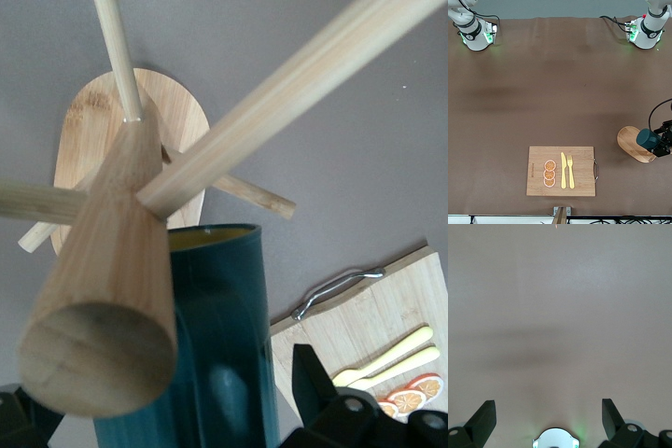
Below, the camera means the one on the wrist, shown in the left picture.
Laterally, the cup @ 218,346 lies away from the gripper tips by 1.3 cm right.
